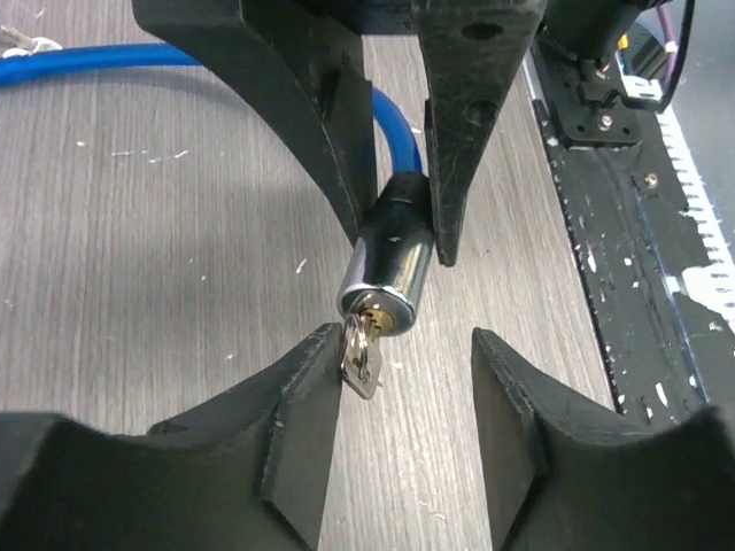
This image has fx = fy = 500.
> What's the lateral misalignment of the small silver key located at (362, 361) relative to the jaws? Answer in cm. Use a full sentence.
The off-center distance of the small silver key located at (362, 361) from the gripper centerline is 1.2 centimetres left.
